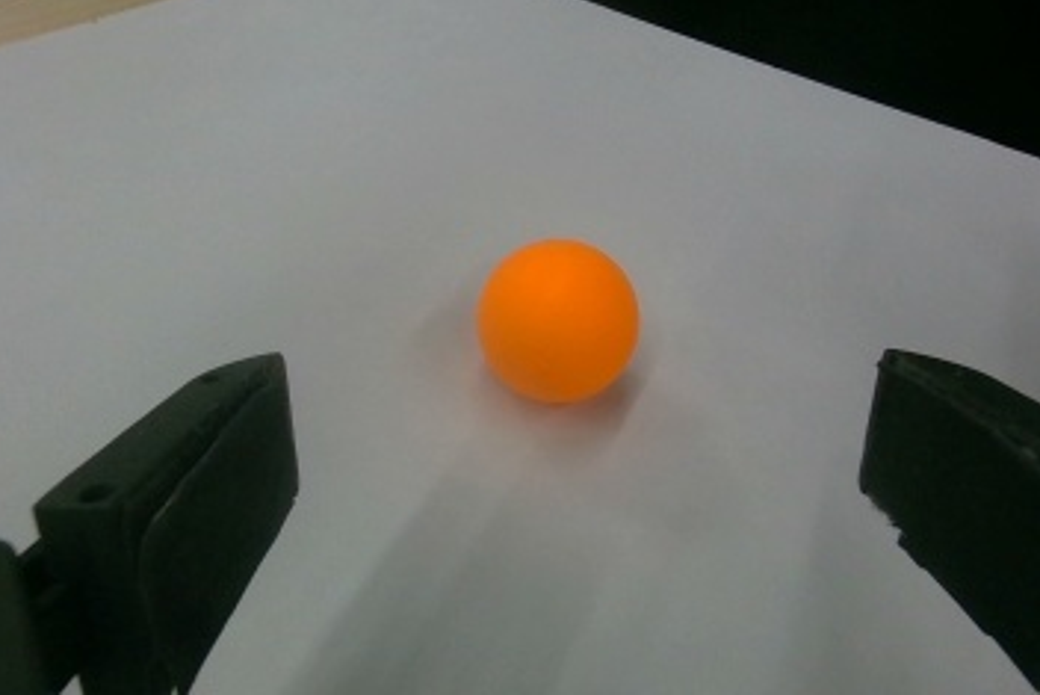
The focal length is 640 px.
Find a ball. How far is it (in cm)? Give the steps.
Pixel: (559, 323)
Edge pixels: (558, 241), (558, 406)
Size in pixels = 406 − 241 = 165 px
Real size ≈ 4.0 cm
Distance = focal length × real size / size in pixels = 640 × 4.0 / 165 = 15.5 cm
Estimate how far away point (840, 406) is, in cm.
17.9
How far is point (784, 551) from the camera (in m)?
0.148
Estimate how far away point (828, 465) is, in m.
0.165
